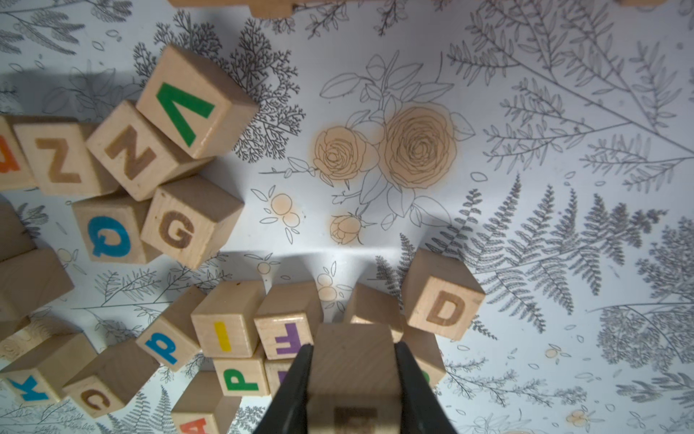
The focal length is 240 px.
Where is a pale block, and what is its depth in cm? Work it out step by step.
Position in the image: (222, 317)
Edge pixels: (191, 319), (253, 319)
Apparent size = 253 - 191 = 62 px
True size ≈ 3.2 cm
Distance from the camera = focal length * true size / apparent size = 240 * 3.2 / 62 = 12.4 cm
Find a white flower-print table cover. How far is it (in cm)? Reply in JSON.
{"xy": [548, 91], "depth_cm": 11.5}
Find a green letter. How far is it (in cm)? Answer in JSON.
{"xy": [170, 95], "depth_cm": 9.6}
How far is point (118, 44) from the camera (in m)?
0.117
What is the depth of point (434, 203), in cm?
13.5
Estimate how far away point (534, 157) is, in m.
0.125
